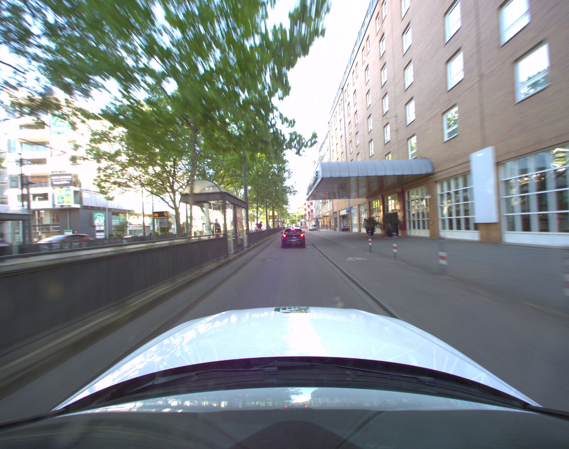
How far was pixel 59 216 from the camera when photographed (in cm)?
4103

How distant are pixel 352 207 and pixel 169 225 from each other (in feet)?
150

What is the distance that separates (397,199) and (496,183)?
342 inches

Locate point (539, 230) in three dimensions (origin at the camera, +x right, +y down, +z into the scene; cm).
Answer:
(1167, 27, 965)

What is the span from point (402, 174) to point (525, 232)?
6.72 meters

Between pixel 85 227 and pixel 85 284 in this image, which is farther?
pixel 85 227

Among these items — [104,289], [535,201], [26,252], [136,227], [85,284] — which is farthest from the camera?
[136,227]

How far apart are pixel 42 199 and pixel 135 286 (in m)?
61.9

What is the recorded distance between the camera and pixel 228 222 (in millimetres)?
8917

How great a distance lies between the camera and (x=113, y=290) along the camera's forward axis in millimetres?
3205

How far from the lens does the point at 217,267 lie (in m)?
7.00

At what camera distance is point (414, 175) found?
47.0 feet

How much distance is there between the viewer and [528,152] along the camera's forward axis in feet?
27.7

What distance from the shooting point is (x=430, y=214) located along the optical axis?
48.1 ft

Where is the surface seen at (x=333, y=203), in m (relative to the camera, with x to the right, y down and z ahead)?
(10.34, -4.29, 45.19)

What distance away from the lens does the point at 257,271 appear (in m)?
7.77

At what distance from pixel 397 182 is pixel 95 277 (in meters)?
18.0

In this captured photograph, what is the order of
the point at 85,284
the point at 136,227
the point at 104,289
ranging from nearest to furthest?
1. the point at 85,284
2. the point at 104,289
3. the point at 136,227

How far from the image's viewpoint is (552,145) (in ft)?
25.3

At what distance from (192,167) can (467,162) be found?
13526 mm

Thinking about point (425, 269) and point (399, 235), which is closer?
point (425, 269)

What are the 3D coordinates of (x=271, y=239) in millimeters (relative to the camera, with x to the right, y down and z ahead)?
(-1410, 1656, 24886)

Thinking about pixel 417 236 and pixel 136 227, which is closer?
pixel 417 236
